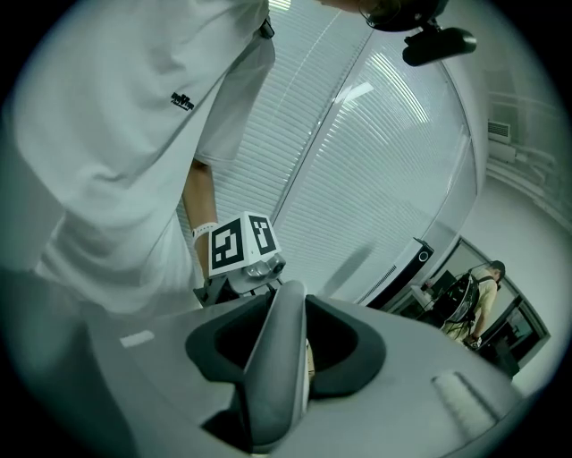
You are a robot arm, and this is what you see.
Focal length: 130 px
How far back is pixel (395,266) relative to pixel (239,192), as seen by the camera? 4.0 inches
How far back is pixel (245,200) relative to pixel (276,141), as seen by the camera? 3.7 inches
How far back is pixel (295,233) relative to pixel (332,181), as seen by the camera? 4.3 inches
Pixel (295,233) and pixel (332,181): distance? 11.5 inches
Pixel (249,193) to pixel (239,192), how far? 1.6 inches
